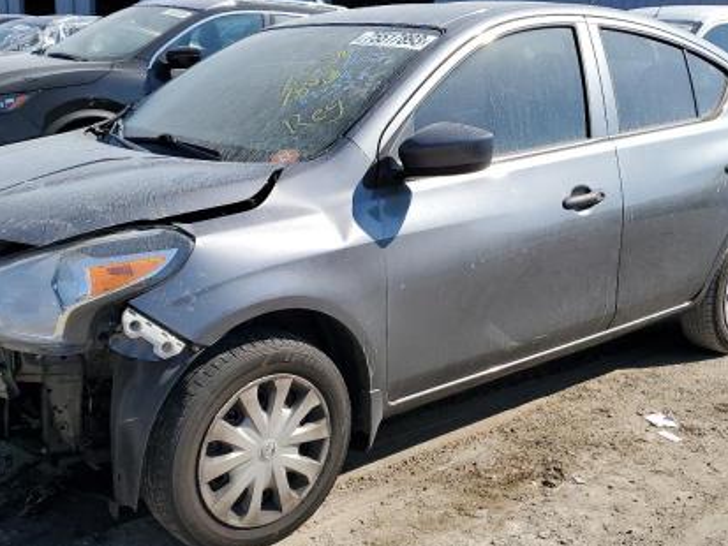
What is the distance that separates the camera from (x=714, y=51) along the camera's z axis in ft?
15.3

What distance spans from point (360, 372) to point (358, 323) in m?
0.20

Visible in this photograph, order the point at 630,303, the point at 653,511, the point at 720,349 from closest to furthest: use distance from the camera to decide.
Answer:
1. the point at 653,511
2. the point at 630,303
3. the point at 720,349

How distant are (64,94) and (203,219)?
466 centimetres

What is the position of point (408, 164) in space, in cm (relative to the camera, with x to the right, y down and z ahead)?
(15, -37, 313)

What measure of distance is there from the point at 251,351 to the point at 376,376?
55 centimetres

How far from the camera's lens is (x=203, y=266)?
2.74m

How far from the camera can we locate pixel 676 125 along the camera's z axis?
4.28 metres

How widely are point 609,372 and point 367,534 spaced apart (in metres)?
2.00

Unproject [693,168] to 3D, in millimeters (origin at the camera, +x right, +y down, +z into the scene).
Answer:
(1508, -480, 4259)

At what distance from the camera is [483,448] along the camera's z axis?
12.5 feet

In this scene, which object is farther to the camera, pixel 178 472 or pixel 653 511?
pixel 653 511

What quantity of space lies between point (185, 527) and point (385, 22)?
7.17ft

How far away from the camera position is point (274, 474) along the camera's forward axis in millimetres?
2980

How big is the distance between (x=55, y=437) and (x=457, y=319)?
57.1 inches

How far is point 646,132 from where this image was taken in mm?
4115

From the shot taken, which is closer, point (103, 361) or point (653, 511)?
point (103, 361)

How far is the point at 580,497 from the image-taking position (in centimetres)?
345

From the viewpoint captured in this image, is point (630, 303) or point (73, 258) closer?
point (73, 258)

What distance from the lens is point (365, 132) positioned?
3185 mm

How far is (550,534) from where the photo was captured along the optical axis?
319 cm

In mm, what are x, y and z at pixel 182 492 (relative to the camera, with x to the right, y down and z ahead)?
(-550, 664, 2763)

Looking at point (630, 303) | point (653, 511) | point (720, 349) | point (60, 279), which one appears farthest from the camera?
point (720, 349)
